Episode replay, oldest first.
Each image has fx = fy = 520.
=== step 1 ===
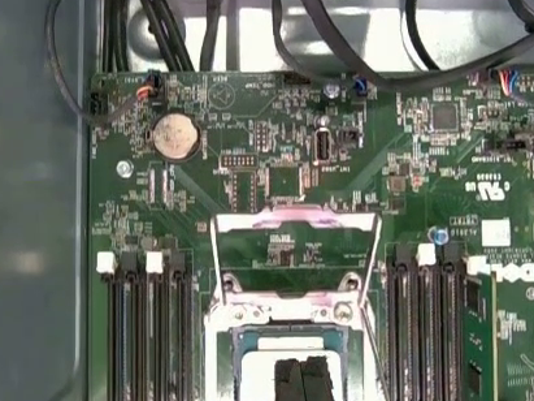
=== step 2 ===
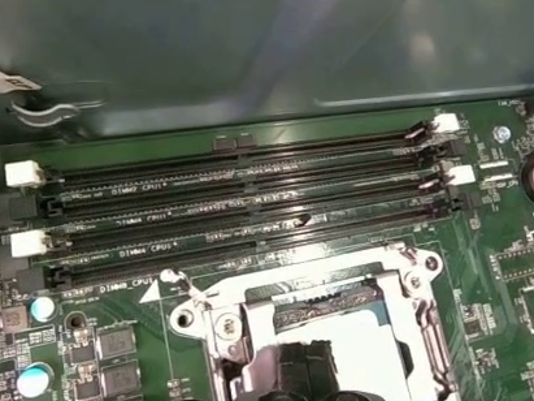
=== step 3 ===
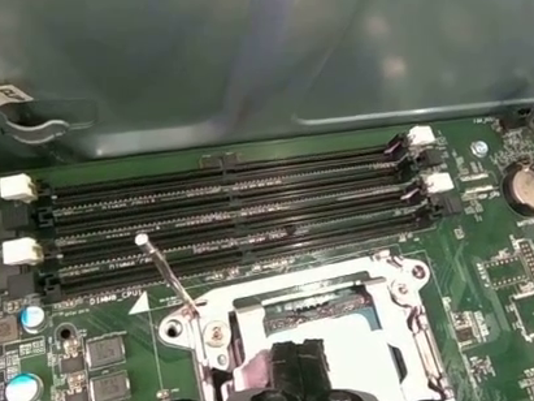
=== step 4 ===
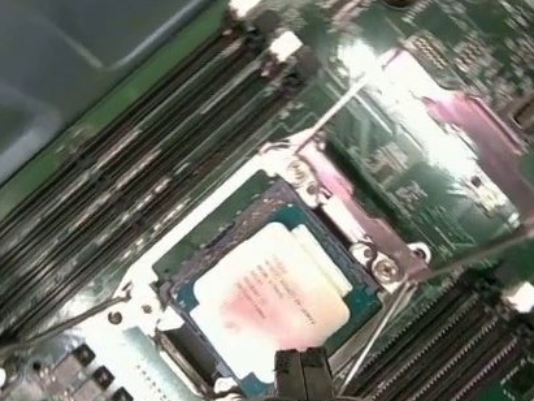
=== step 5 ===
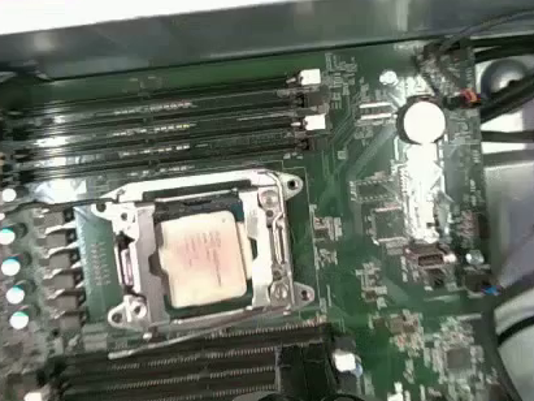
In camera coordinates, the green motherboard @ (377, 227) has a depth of 26.2 cm.
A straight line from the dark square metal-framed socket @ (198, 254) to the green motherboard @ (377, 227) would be 9.0 cm long.
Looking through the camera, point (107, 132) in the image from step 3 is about 17.8 cm away.
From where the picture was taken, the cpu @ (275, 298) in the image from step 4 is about 17.8 cm away.
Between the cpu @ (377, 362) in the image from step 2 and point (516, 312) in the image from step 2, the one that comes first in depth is the cpu @ (377, 362) in the image from step 2.
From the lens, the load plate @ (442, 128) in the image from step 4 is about 18.6 cm away.
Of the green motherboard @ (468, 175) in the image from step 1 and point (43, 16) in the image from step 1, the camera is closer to point (43, 16) in the image from step 1.
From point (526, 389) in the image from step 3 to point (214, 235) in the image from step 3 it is 13.0 cm.
